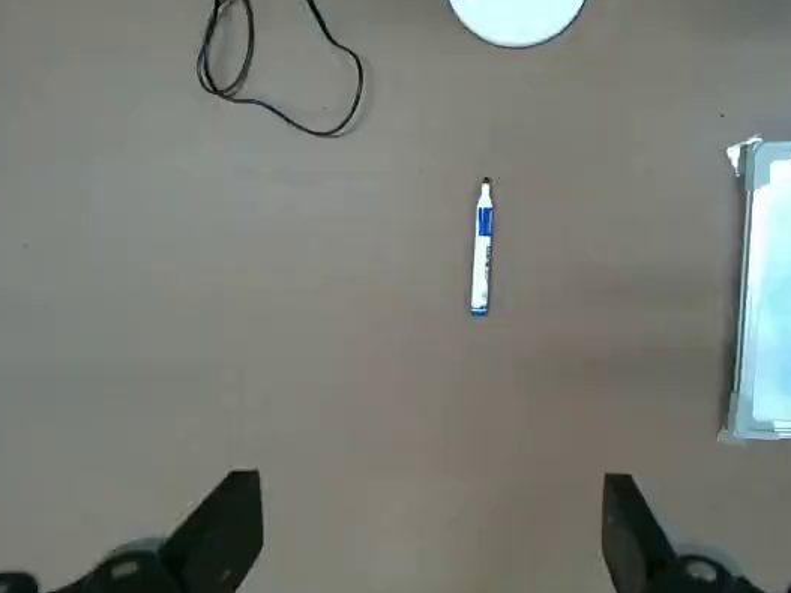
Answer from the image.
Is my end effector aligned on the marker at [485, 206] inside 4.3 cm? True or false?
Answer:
False.
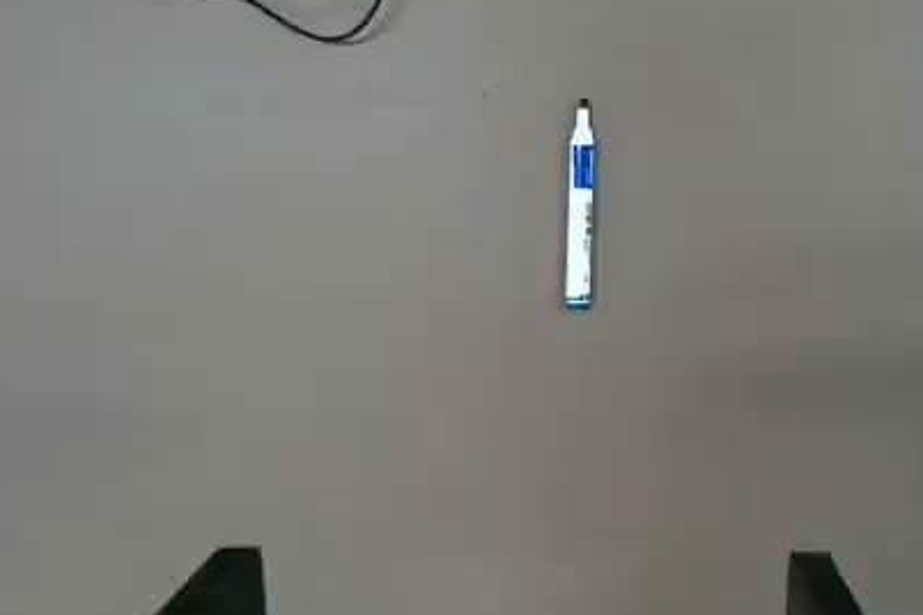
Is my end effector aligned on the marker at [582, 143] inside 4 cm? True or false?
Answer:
False.
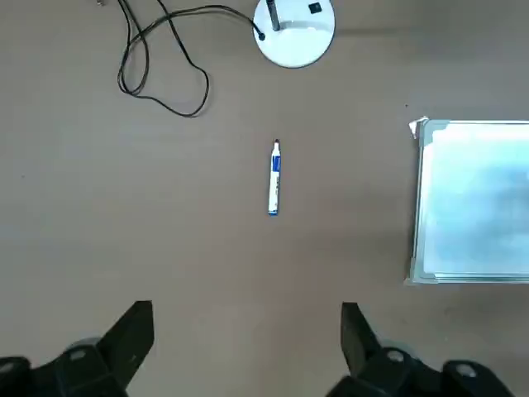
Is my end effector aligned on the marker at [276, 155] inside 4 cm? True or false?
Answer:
False.
